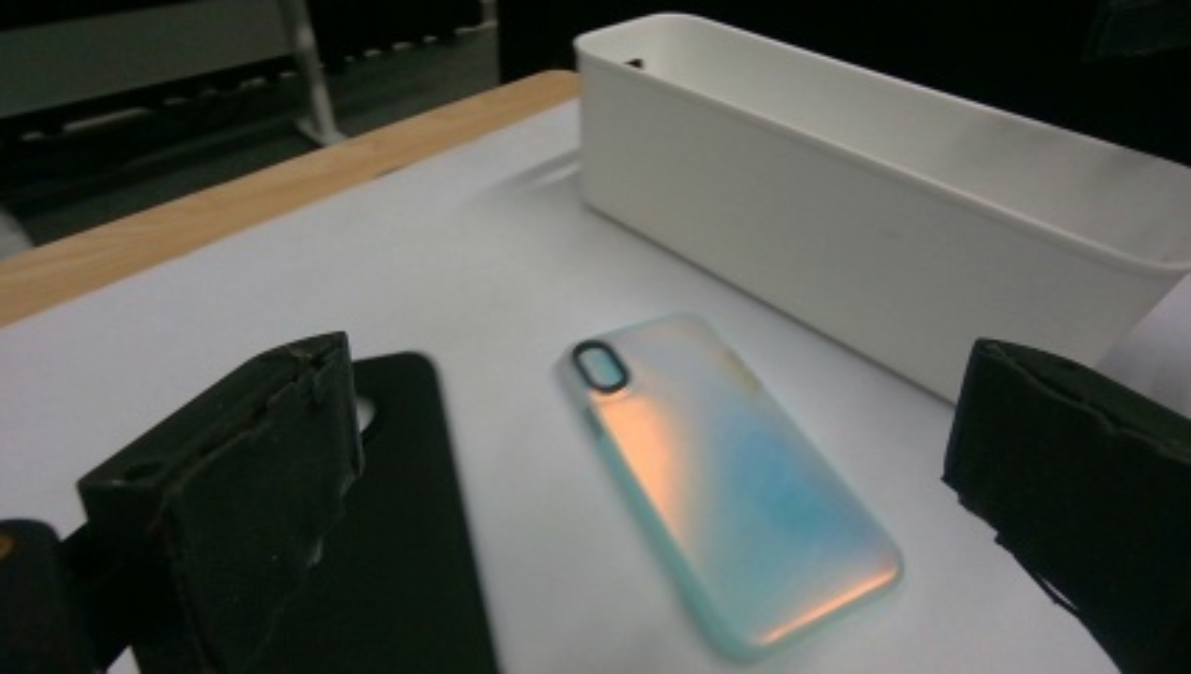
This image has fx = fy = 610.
what length is the iridescent pastel phone case
(A) 14.9 cm
(B) 23.6 cm
=> (A) 14.9 cm
How far is the iridescent pastel phone case from me, looking through this camera?
(A) 44.8 cm
(B) 10.5 cm
(C) 92.4 cm
(D) 21.7 cm
=> (D) 21.7 cm
